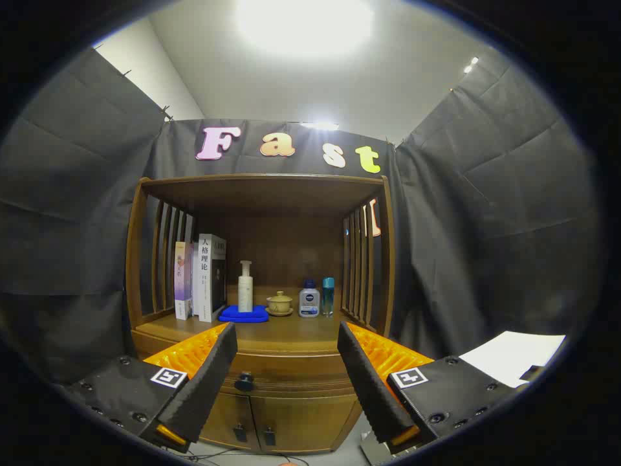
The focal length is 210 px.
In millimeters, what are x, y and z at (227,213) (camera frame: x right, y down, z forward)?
(-275, -75, 667)

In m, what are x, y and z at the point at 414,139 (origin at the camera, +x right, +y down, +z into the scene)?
(0.825, -0.834, 1.354)

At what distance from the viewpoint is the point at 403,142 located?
1.469m

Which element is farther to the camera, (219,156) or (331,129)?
(331,129)

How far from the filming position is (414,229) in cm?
116.5

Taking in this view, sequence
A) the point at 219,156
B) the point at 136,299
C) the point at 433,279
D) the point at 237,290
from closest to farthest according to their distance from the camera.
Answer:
the point at 136,299, the point at 237,290, the point at 433,279, the point at 219,156

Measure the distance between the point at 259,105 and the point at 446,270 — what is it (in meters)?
2.672

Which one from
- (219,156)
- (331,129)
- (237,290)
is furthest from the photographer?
(331,129)

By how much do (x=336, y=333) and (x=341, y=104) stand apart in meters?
2.576

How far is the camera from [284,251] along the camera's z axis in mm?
712

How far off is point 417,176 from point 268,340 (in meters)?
1.424

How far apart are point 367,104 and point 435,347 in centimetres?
265.3

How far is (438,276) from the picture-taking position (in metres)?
0.921

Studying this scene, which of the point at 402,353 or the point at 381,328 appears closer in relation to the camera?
the point at 402,353

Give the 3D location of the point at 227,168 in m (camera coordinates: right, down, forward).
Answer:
(-0.499, -0.459, 1.175)

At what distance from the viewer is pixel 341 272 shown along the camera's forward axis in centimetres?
71.8

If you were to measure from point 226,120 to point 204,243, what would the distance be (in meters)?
1.345

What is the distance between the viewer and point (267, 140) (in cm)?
131.6

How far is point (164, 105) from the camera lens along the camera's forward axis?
46.64 inches

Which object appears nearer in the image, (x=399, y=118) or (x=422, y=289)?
(x=422, y=289)

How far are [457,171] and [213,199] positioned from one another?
3.980 ft

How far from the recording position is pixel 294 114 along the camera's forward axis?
7.287 ft

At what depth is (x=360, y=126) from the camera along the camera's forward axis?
224.3cm
